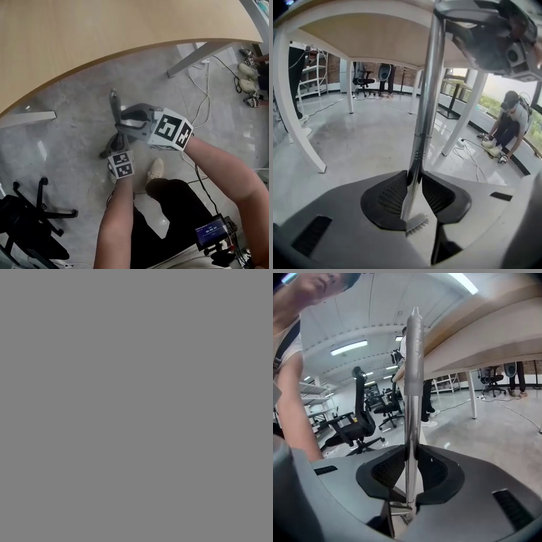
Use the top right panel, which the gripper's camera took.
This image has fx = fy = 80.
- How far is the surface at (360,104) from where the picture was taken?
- 130.6 cm
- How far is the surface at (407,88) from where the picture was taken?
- 325.3 cm
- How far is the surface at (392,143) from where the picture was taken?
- 64.5 cm
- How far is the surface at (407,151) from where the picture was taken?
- 60.1 cm
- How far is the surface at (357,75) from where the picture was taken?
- 153.6 cm
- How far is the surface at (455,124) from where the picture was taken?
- 132.4 cm
